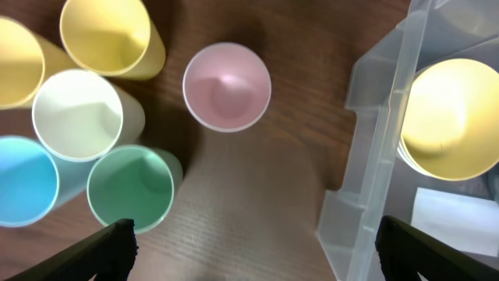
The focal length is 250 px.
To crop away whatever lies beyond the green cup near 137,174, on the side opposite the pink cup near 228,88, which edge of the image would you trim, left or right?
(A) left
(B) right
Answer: (A) left
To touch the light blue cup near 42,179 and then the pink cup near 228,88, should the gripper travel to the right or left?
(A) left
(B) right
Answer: (B) right
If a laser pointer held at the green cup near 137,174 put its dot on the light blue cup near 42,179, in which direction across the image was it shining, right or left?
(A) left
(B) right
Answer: (A) left
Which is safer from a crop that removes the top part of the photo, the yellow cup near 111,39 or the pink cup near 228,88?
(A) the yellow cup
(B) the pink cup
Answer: (B) the pink cup
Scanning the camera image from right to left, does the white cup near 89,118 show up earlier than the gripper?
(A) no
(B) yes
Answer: (A) no
